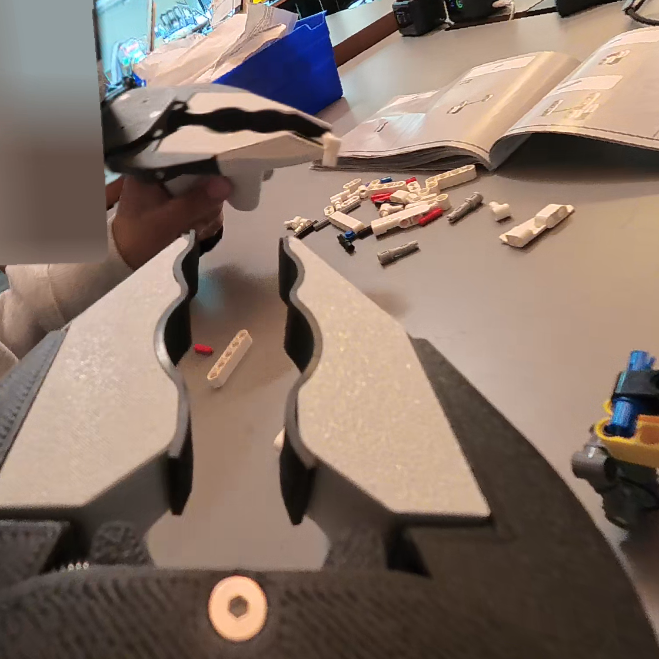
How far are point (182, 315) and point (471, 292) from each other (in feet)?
0.601

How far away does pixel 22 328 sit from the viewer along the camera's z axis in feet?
1.094

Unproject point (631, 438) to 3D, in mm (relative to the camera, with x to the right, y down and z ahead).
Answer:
(70, 25, 134)

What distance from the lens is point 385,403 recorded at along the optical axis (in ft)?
0.273

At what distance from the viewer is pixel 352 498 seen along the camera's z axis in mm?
71

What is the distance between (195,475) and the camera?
0.737 feet

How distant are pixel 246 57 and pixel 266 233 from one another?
271 mm

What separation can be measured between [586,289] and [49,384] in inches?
8.62

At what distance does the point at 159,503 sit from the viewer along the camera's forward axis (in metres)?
0.072

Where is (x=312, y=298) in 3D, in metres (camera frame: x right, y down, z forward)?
(-0.005, -0.007, 0.106)

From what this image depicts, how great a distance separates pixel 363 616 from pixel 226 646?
0.014 m

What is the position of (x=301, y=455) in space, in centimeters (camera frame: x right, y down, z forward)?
(-0.5, 1.9, 7.5)

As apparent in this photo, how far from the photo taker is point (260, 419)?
23.7 centimetres

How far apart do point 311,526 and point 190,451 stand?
0.121 metres

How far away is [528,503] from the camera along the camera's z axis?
0.241ft

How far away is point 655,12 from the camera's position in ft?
1.367

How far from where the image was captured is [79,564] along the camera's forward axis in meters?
0.063
